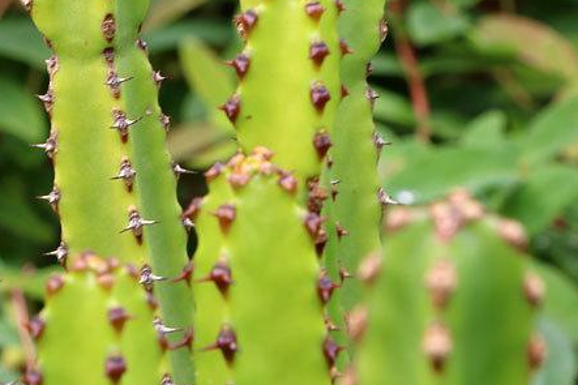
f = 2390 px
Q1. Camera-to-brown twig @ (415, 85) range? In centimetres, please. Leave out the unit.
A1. 140

